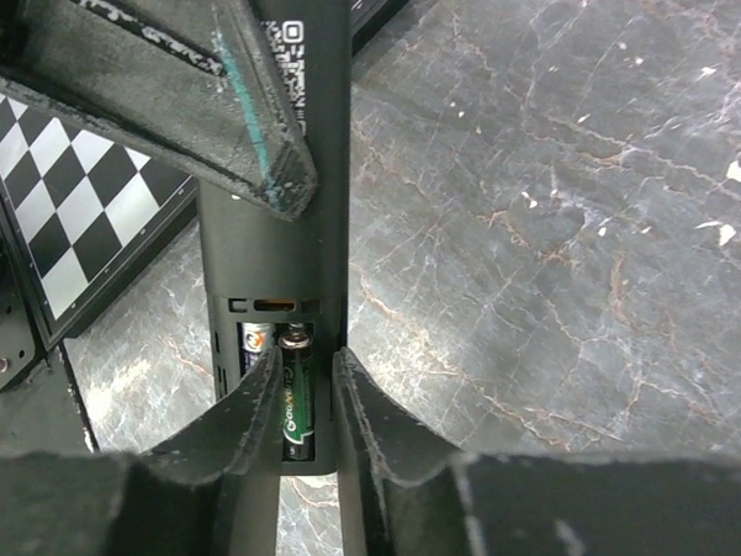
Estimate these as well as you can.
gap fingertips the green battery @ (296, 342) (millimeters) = 7
